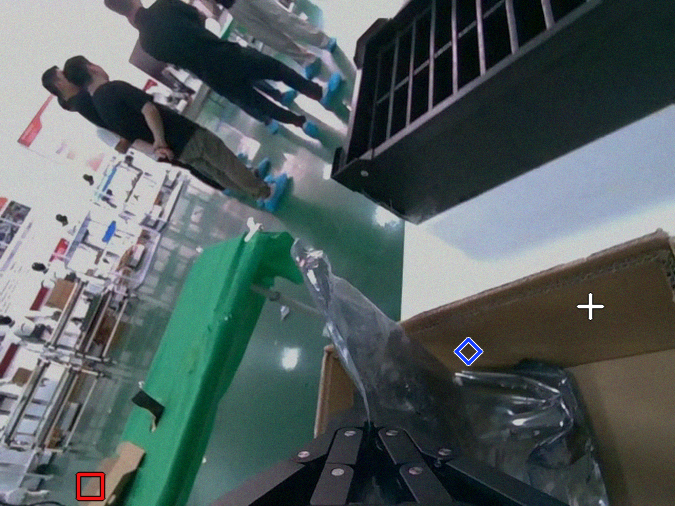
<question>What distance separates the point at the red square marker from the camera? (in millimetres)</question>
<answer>1266</answer>
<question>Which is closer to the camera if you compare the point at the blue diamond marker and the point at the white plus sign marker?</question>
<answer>point at the white plus sign marker</answer>
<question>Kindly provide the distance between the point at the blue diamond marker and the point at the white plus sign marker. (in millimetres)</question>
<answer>117</answer>
